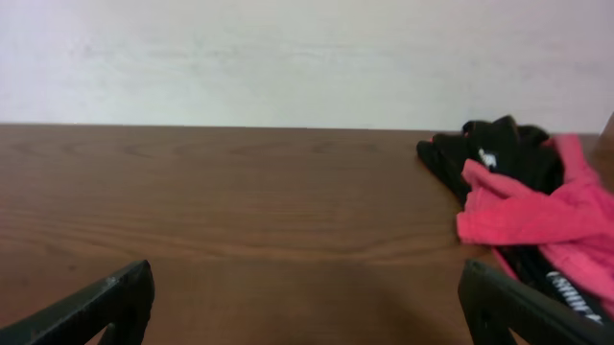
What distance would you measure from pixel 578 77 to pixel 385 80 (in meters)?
0.341

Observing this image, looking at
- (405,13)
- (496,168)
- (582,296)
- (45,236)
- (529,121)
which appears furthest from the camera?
(529,121)

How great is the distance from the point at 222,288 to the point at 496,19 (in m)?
0.570

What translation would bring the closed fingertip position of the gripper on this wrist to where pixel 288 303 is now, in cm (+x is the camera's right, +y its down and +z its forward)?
(-1.4, 8.3, 18.3)

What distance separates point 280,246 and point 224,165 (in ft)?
0.664

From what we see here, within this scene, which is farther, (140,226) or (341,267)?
(140,226)

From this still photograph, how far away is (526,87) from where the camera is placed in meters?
0.555

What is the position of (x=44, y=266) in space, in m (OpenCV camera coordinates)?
(-0.263, 0.097, 0.312)

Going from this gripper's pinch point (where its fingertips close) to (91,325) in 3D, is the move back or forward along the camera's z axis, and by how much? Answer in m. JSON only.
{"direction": "back", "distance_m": 0.026}

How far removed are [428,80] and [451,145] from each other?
13.8 centimetres

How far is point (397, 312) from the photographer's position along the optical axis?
26.9cm

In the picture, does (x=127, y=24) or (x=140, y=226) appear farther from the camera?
(x=127, y=24)

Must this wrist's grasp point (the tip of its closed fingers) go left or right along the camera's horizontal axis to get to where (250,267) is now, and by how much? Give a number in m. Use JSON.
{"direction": "left", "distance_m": 0.053}

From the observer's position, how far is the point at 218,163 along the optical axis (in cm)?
49.2

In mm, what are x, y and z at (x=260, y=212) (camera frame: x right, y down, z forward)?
(-55, 51, 390)

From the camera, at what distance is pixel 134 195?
1.369ft

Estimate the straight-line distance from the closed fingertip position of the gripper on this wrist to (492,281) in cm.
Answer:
5.2

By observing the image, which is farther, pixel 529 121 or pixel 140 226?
pixel 529 121

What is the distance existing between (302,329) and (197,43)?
18.89 inches

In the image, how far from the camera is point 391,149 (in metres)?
0.534

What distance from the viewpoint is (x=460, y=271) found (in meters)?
0.307

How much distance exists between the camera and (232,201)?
407mm

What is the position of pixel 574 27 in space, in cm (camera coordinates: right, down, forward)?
(44.3, -23.6, 50.6)

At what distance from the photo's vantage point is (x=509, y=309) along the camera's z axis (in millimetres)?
72

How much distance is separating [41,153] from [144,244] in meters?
0.341

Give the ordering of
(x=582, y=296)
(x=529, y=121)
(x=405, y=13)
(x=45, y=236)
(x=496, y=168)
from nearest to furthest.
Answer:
(x=582, y=296), (x=45, y=236), (x=496, y=168), (x=405, y=13), (x=529, y=121)

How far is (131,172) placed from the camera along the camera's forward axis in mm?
471
